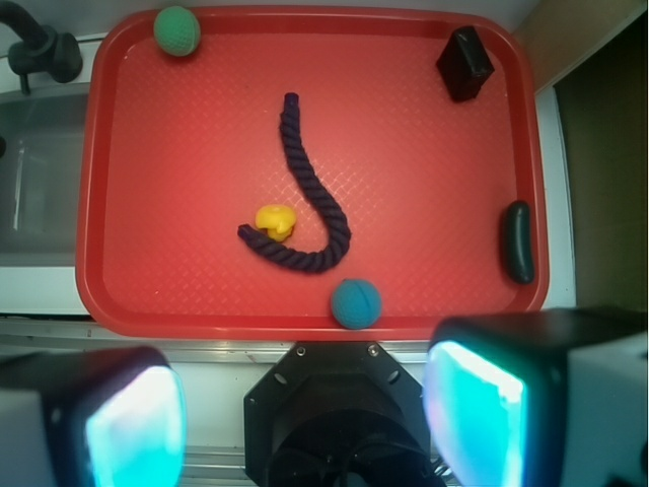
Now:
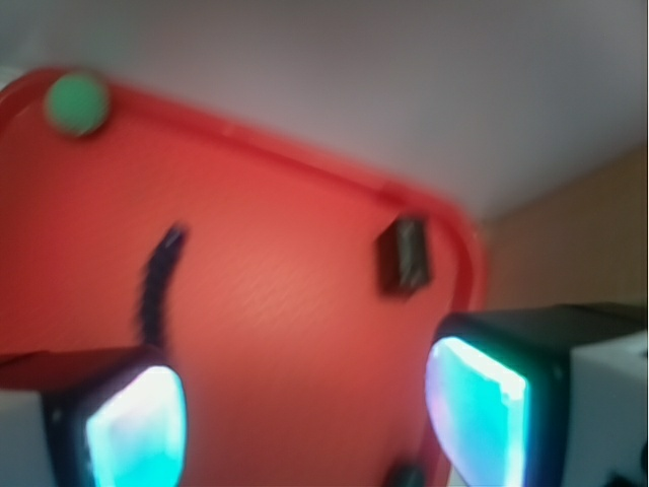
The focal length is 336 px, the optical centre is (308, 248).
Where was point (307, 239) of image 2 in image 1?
[387, 75]
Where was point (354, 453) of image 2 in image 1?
[472, 213]
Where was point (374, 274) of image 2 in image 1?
[445, 85]
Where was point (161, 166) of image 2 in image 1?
[258, 57]
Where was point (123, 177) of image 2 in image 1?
[234, 74]
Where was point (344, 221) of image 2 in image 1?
[408, 53]
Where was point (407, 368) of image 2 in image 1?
[491, 145]
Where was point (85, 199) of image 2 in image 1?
[213, 99]
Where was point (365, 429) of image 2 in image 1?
[474, 195]
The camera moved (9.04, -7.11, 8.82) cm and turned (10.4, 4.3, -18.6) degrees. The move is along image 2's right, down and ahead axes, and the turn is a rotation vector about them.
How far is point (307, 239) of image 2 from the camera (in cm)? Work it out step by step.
Match in image 1: (387, 75)
Lens distortion: small
Corrected for the turn = (387, 75) rotated by (-10.4, -4.3, 18.6) degrees = (394, 174)
Parallax in x = 394 - 307 = 87 px
Pixels from centre = 394 - 308 = 86 px
Depth = (focal length * move right - pixels from centre * move ahead) / parallax = (336 * 9.04 - 86 * 8.82) / 87 = (3037.44 - 758.52) / 87 = 2278.92 / 87 = 26.2 cm
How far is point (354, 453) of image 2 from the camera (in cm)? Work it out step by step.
Match in image 1: (472, 213)
Lens distortion: small
Corrected for the turn = (472, 213) rotated by (-10.4, -4.3, 18.6) degrees = (437, 322)
Parallax in y = 322 - 453 = -131 px
Pixels from centre = 322 - 248 = 74 px
Depth = (focal length * move down - pixels from centre * move ahead) / parallax = (336 * (-7.11) - 74 * 8.82) / (-131) = (-2388.96 - 652.68) / (-131) = -3041.64 / (-131) = 23.2 cm
